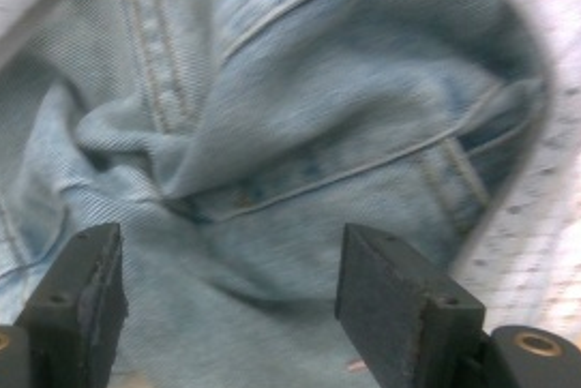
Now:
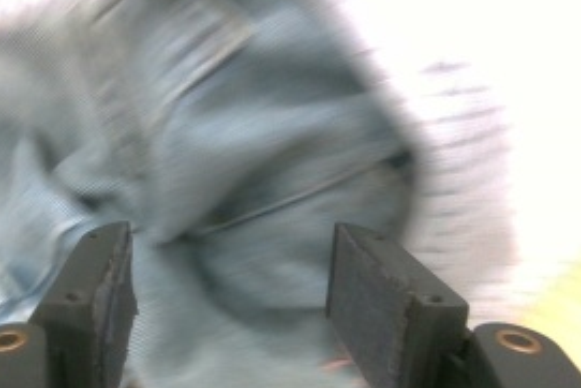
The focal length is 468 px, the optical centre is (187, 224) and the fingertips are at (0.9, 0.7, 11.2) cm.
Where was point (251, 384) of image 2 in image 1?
[275, 378]
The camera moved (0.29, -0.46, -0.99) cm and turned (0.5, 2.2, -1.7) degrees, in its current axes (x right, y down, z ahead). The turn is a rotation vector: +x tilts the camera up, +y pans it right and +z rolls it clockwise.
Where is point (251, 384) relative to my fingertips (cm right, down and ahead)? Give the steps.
Same point in image 1: (275, 378)
Lens distortion: small
Corrected for the turn = (275, 378) rotated by (-0.5, -2.2, 1.7) degrees = (252, 384)
Disparity in x = 252 − 251 = 1 px, too small to triangulate
Depth by eye ≈ 13.7 cm
Right of the camera = (x − centre x) × depth / focal length = (251 − 187) × 13.7 / 468 = 1.9 cm
Down from the camera = (y − centre y) × depth / focal length = (384 − 224) × 13.7 / 468 = 4.7 cm
Offset = (right, down, depth) − fingertips = (1.9, 4.7, 13.7) − (0.9, 0.7, 11.2) = (1.0, 4.0, 2.5) cm
Between the fingers? no
